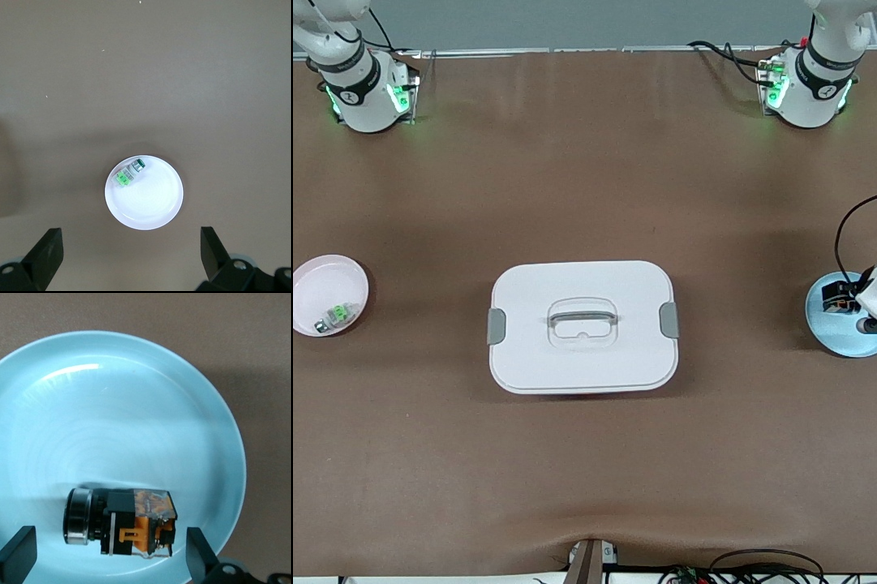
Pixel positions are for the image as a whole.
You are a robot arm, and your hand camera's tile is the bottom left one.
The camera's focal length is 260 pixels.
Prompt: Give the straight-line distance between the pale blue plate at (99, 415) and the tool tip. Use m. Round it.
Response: 0.08 metres

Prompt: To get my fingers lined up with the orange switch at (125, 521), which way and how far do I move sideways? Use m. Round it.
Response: Right by 0.01 metres

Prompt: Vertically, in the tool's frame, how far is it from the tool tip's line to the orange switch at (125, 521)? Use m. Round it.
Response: Up by 0.02 metres

